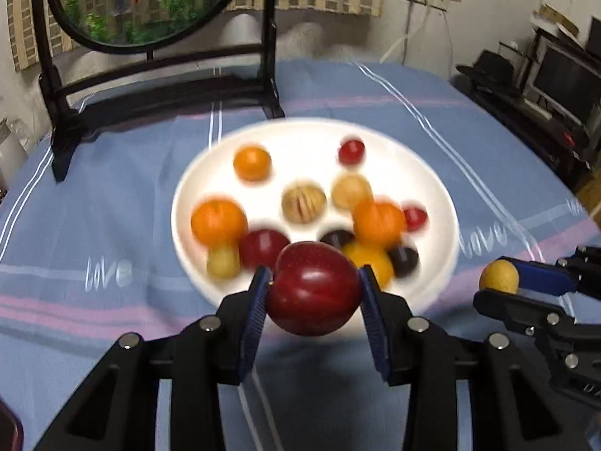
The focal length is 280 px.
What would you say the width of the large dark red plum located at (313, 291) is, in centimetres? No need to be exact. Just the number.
3
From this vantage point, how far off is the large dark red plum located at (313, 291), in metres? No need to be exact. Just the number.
0.09
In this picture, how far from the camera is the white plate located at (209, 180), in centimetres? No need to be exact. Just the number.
26
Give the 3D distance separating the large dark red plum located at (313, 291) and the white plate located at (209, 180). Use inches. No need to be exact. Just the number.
8
